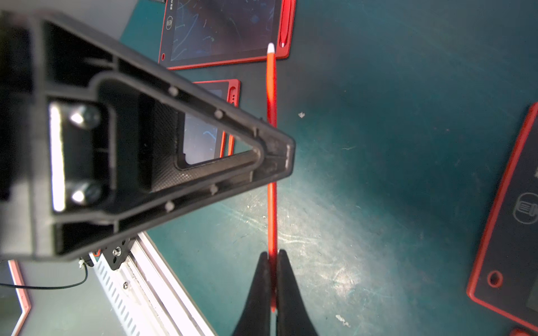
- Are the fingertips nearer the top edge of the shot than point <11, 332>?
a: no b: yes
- b: yes
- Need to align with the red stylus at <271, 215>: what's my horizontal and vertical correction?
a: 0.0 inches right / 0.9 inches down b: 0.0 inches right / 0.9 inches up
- b: 0.0 inches right / 0.9 inches up
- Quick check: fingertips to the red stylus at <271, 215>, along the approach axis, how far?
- 0.3 inches
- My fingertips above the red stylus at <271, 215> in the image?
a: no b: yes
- a: no
